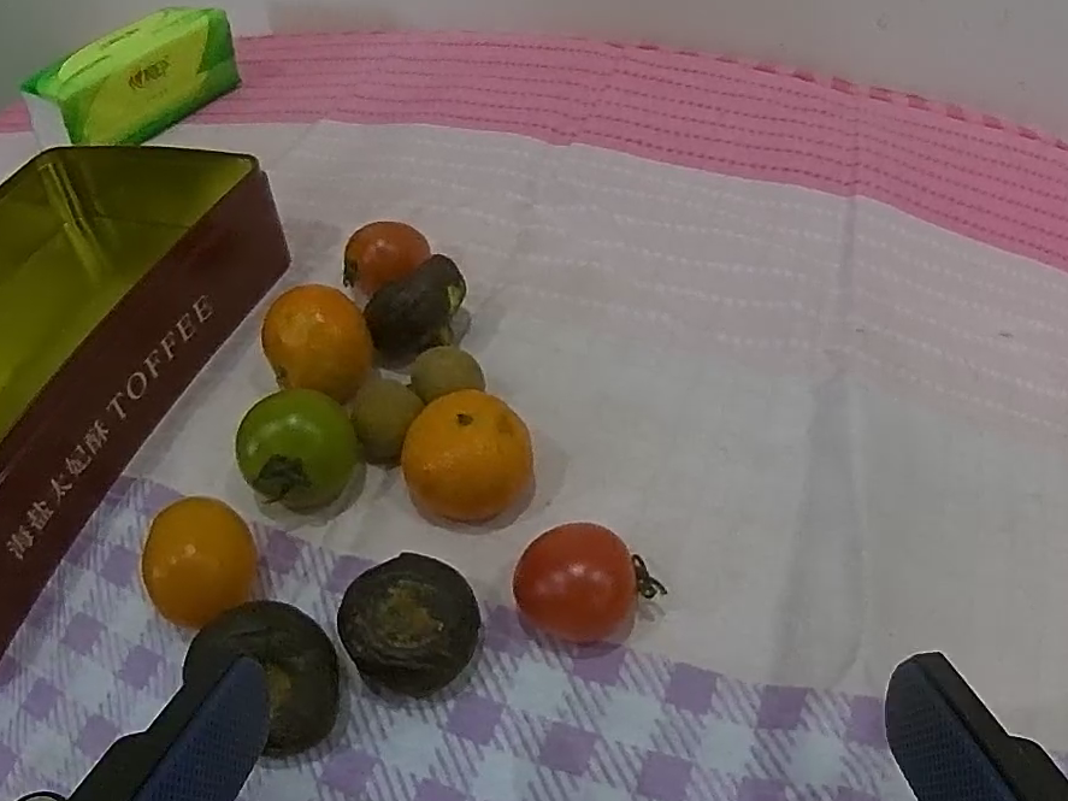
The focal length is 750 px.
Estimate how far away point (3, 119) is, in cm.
47.6
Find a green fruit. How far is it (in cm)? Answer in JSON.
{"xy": [294, 436], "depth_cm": 20.8}
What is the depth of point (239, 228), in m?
0.270
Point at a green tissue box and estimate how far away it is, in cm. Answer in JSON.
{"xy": [160, 66], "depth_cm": 38.4}
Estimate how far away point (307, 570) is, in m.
0.213
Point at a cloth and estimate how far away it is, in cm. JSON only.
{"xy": [903, 377], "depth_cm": 26.1}
